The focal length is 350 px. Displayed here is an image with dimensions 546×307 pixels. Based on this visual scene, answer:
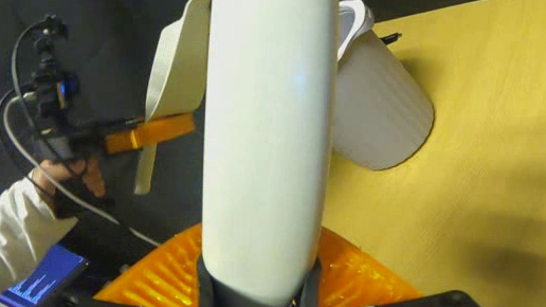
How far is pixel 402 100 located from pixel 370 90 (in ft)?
0.275

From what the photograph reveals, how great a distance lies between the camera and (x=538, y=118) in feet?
1.541

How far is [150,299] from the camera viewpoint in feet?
0.286

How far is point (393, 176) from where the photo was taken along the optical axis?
0.698 m

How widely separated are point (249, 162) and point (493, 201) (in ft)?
1.803

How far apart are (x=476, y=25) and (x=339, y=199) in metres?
0.604

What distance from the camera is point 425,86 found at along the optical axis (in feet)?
2.496

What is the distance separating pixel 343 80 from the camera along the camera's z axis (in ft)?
1.798

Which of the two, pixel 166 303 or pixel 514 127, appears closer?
pixel 166 303

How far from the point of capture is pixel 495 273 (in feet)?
1.330

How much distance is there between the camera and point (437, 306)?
0.242 ft

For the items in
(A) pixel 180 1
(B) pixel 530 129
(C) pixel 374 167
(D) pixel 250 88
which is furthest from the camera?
(A) pixel 180 1

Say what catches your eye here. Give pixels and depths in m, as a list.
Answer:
- garbage bin [383,109]: 0.594 m

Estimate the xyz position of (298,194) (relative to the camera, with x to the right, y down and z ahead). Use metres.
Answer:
(0.007, 0.013, 0.095)

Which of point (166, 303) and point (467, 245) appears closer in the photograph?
point (166, 303)

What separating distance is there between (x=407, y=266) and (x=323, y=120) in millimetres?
561

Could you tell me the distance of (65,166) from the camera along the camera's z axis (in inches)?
15.60

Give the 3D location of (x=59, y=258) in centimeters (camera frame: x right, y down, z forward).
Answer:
(-72.6, 48.0, 98.3)
